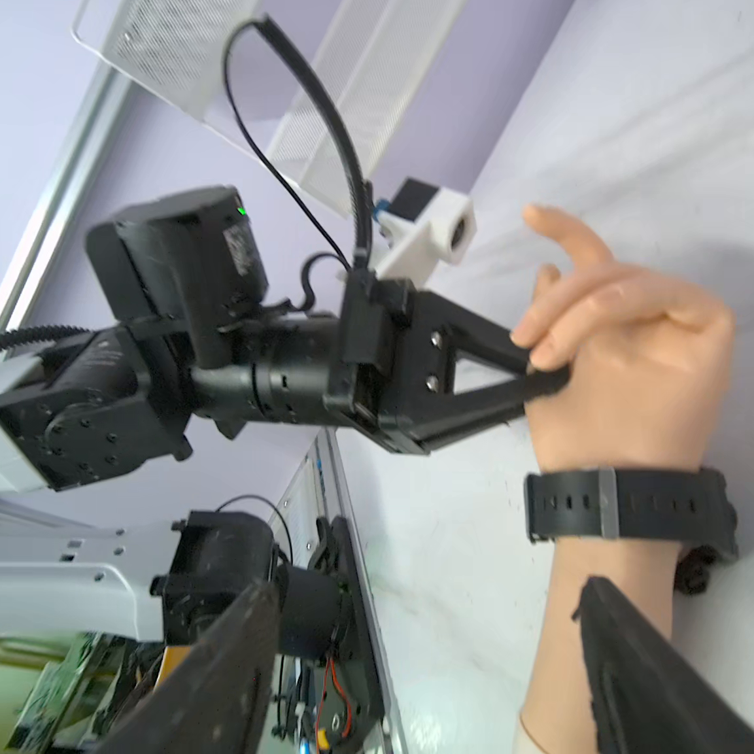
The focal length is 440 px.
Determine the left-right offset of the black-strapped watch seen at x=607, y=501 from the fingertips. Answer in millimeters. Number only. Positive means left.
-65
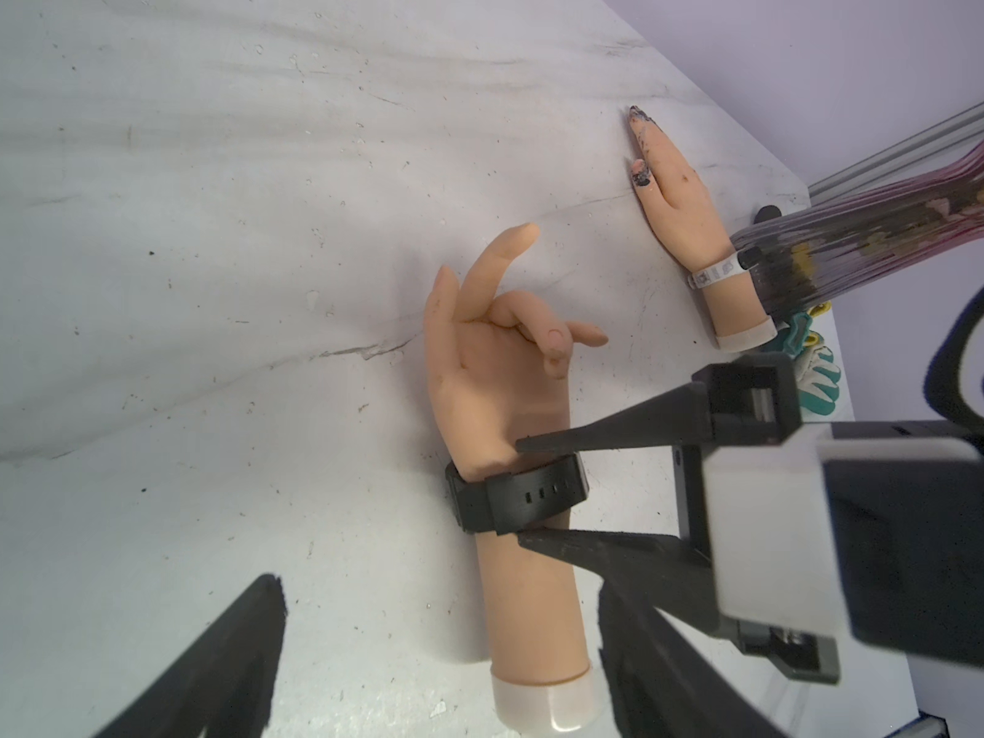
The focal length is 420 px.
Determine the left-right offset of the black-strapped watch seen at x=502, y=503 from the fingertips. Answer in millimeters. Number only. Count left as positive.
-26
